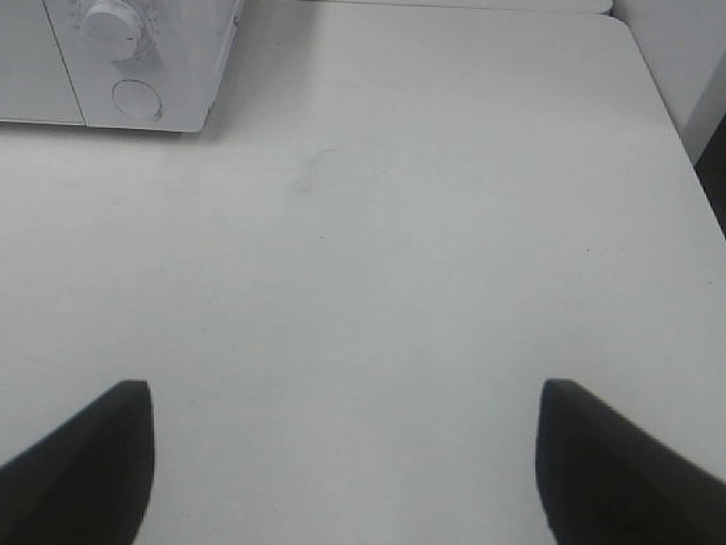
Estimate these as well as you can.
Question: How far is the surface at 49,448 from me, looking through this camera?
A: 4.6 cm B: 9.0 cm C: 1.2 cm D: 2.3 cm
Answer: B

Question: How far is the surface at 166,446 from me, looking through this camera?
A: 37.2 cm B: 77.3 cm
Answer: A

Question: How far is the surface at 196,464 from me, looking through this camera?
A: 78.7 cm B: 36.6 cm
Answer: B

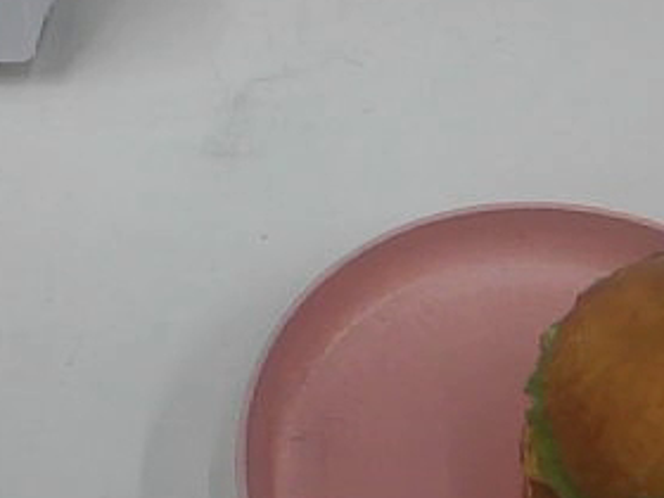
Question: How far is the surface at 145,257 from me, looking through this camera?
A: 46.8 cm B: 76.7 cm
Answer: A

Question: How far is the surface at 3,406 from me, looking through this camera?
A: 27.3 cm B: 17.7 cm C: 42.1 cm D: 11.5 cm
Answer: C

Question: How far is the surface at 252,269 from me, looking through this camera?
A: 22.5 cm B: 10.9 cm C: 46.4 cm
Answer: C

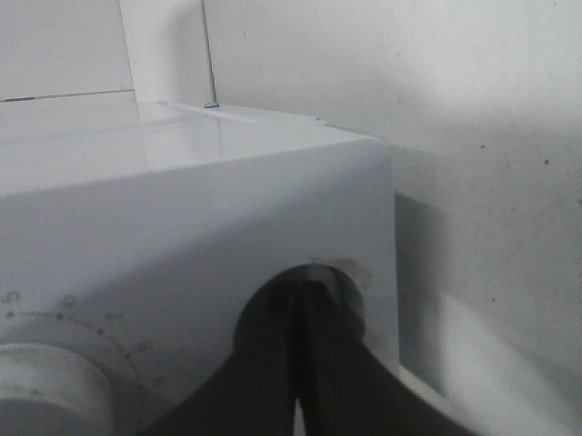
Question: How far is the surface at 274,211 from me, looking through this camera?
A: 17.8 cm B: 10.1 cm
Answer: B

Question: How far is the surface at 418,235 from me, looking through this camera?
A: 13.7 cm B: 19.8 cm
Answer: A

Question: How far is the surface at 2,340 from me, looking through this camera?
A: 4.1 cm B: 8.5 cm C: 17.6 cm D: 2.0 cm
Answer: B

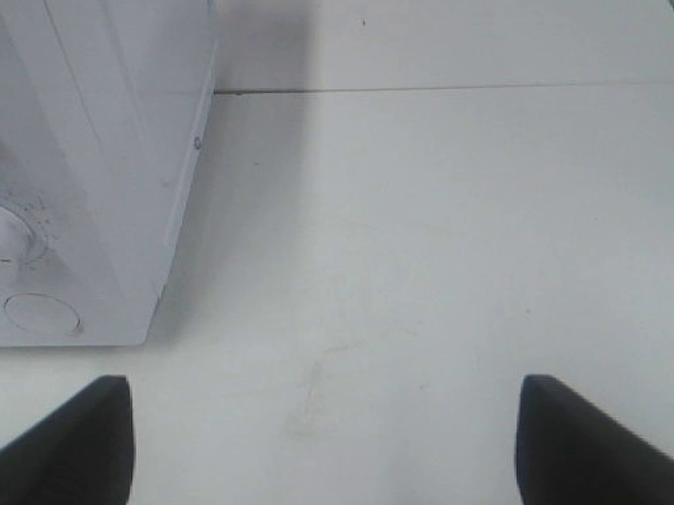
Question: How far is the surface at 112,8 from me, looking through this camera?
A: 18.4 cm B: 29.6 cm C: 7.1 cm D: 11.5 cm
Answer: B

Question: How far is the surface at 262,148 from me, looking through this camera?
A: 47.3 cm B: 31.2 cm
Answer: A

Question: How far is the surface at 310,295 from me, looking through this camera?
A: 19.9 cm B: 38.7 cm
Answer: B

